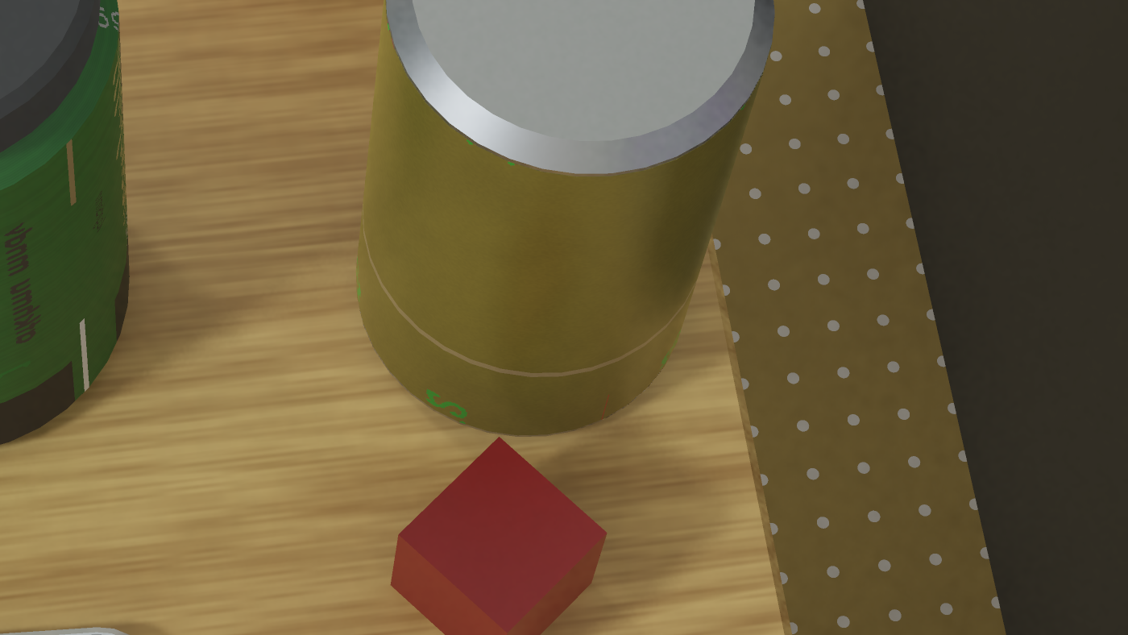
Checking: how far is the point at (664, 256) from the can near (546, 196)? approximately 42 millimetres
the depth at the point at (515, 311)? approximately 609 millimetres
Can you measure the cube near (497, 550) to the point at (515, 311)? approximately 48 millimetres
